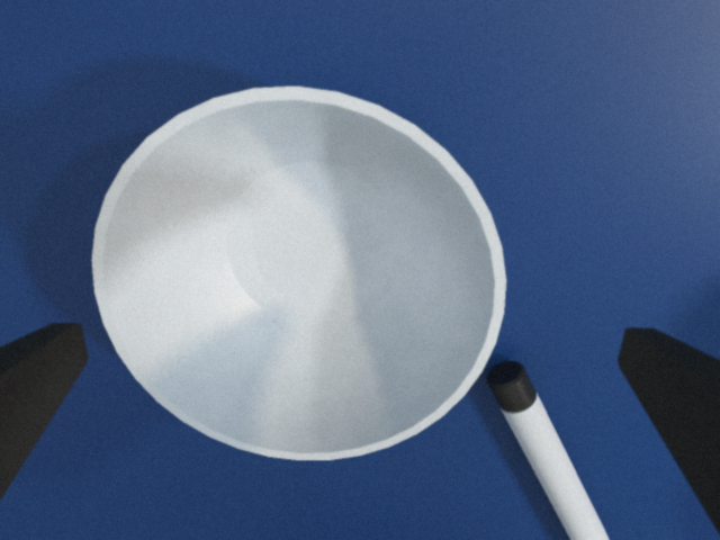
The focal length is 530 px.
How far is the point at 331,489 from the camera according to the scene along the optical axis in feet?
0.788

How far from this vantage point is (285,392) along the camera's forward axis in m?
0.190

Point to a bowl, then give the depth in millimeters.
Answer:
(298, 273), 192 millimeters

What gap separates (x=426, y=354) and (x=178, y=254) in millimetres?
91

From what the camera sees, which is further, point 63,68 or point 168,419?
point 168,419

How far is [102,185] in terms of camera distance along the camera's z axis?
0.608 ft

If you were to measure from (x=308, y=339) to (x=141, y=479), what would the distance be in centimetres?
11.6

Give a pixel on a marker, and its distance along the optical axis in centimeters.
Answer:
(545, 450), 20.7 centimeters

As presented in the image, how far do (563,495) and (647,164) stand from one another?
13.5cm

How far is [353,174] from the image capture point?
176 mm

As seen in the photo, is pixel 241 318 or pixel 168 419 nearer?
pixel 241 318

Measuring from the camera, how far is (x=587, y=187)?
180mm

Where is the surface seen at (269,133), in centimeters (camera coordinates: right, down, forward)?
(-2.8, -4.2, 16.0)

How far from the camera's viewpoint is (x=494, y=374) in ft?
0.671

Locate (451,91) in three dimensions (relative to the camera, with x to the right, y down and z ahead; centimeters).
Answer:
(2.9, -5.7, 16.9)

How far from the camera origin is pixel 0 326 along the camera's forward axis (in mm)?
211

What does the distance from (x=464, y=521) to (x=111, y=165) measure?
0.214 meters

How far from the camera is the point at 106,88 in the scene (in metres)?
0.172

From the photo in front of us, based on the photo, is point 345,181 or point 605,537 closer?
point 345,181
